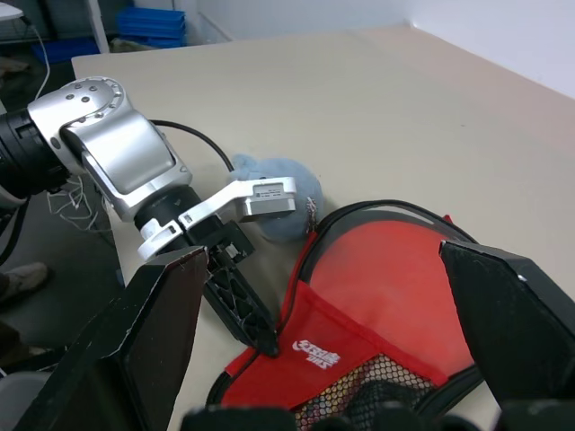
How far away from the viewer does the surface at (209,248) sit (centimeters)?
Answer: Approximately 22.8 centimeters.
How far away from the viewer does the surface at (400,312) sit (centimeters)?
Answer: Approximately 28.9 centimeters.
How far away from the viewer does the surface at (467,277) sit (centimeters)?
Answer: Approximately 8.8 centimeters.
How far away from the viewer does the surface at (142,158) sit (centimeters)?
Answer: Approximately 23.8 centimeters.
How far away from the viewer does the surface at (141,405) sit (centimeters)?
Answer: Approximately 6.1 centimeters.
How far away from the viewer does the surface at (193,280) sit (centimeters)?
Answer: Approximately 9.1 centimeters.
